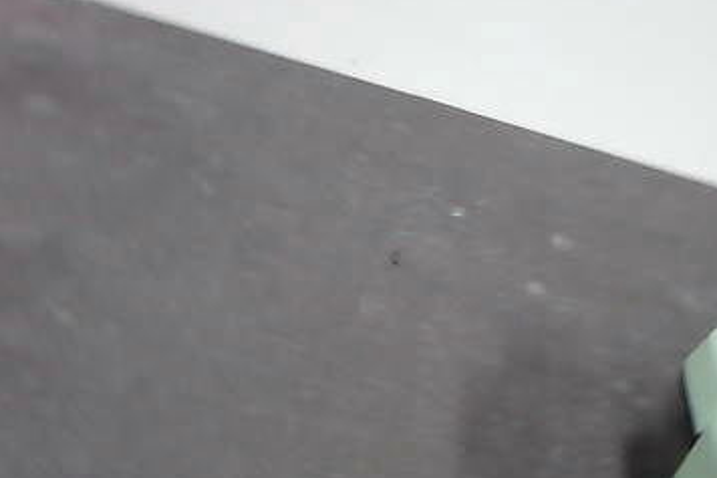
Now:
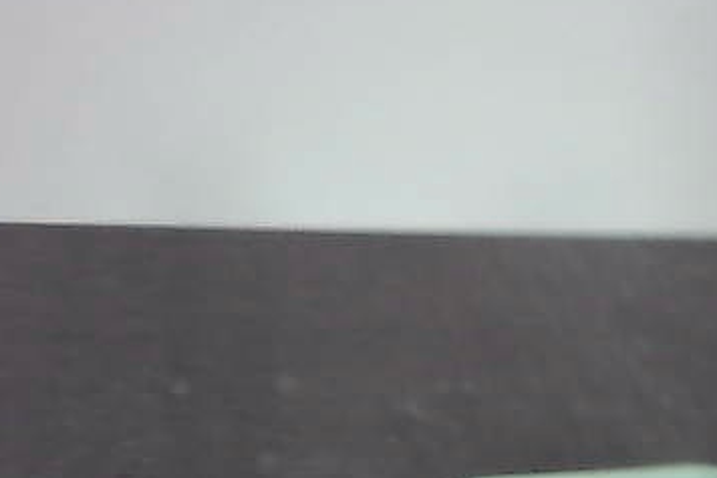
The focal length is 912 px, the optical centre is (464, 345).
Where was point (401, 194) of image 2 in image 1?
[696, 135]
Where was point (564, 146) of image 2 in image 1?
out of view
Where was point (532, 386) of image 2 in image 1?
out of view
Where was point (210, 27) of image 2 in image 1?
out of view
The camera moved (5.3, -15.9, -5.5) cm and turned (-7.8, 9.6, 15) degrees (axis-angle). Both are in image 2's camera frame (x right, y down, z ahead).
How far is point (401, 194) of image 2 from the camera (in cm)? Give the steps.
In image 1: (696, 135)
Lens distortion: small
With the camera's turn undone = (696, 135) rotated by (7.8, -9.6, -15) degrees = (467, -28)
Disparity in y = -28 - 194 = -222 px
Pixels from centre = -28 - 345 = -373 px
Depth = (focal length · move down - pixels from centre · move ahead) / disparity = (912 · (-15.9) - (-373) · (-5.5)) / (-222) = (-14500.8 - 2051.5) / (-222) = -16552.3 / (-222) = 74.6 cm
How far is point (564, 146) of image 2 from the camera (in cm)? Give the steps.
In image 1: out of view, so can't triangulate
Depth by eye ≈ 75.8 cm
